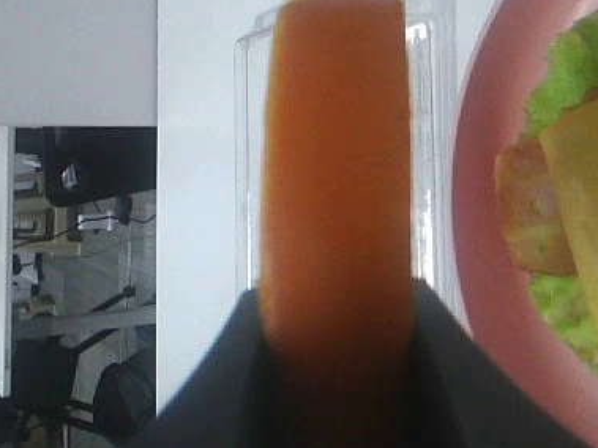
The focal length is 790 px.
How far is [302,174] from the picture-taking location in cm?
9.1

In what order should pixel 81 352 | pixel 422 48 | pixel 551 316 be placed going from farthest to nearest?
pixel 81 352
pixel 422 48
pixel 551 316

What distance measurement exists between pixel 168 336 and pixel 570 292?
0.534 metres

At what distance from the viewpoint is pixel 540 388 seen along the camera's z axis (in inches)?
11.00

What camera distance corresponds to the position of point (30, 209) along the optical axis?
3.675m

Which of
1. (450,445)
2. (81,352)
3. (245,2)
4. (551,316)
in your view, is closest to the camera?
(450,445)

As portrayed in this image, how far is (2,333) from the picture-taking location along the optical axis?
2083 millimetres

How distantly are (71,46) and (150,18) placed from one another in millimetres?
82

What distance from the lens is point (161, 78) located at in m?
0.740

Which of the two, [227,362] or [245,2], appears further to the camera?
[245,2]

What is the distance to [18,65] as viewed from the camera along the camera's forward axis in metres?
0.698

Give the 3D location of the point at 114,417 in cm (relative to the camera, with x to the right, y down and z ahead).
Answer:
(-58.6, 60.8, 263.1)

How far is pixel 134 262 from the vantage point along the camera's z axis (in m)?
3.437

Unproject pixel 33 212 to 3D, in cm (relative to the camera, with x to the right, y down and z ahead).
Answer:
(-125.3, -6.1, 379.9)

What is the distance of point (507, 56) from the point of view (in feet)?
0.912

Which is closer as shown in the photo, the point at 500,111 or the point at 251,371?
the point at 251,371

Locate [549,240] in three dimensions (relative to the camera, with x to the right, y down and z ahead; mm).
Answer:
(81, 5, 254)

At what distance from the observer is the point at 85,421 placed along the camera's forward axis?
9.804 feet

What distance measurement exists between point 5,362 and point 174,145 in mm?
1555

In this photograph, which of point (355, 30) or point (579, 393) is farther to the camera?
point (579, 393)
